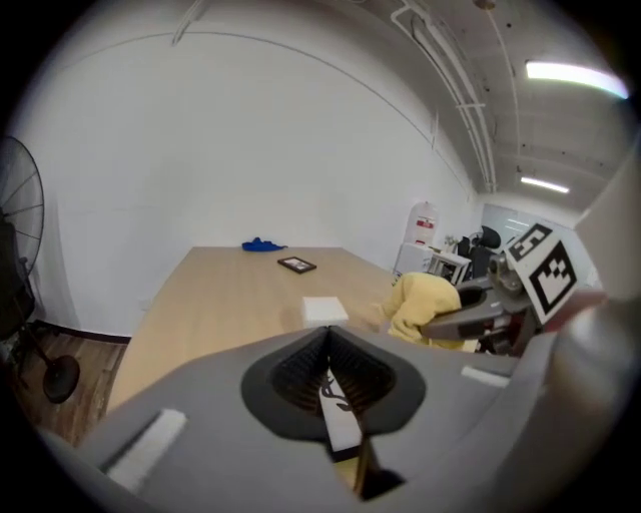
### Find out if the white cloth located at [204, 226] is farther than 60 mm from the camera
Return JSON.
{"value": null}

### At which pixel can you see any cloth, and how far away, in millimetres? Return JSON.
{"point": [427, 305], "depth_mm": 152}

